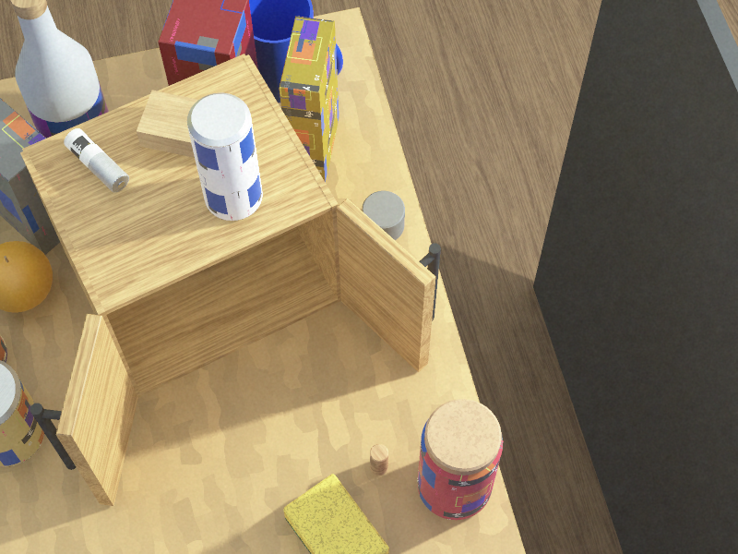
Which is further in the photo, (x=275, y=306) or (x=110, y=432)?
(x=275, y=306)

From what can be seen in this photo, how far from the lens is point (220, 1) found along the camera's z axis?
1.32 meters

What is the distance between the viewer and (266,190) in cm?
122.4

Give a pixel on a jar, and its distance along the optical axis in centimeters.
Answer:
[458, 459], 116.5 centimeters

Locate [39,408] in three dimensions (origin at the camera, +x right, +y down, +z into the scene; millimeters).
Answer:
(-287, 114, 1157)

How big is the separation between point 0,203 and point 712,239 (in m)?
0.78

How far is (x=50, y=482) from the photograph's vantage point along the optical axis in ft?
4.30

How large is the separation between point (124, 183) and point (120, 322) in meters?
0.21

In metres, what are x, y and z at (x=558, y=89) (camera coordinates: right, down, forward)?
(0.375, -0.372, 2.634)

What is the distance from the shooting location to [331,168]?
1.47 meters

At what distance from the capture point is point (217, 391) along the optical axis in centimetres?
135.3

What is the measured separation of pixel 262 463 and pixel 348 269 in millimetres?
211

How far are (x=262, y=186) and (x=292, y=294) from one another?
0.650ft

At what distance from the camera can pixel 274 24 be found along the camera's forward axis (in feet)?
4.95

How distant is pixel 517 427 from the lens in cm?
231.8

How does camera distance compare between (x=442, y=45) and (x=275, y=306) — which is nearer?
(x=275, y=306)

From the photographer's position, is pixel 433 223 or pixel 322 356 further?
pixel 433 223

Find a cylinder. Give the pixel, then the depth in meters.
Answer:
(386, 211), 1.404 meters

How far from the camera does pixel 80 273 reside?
118.6cm
